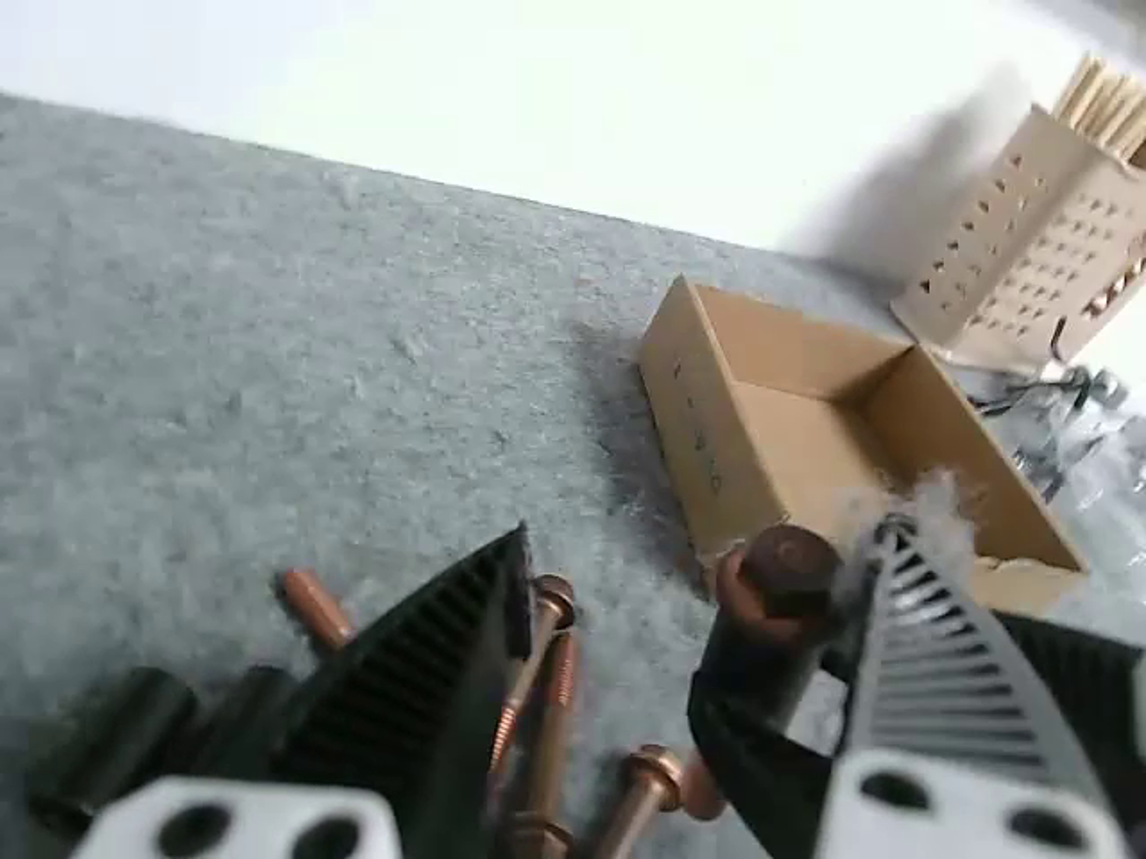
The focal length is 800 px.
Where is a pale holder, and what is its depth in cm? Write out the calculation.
Pixel: (1055, 215)
Endpoints: (971, 364), (1106, 150)
Size in the image = sqrt((1106 - 971)^2 + (364 - 150)^2) = 253 px
Actual size ≈ 15.7 cm
Depth = focal length * actual size / size in the image = 800 * 15.7 / 253 = 49.6 cm
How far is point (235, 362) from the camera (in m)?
0.296
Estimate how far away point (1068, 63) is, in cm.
55.7
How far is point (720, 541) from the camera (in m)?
0.295
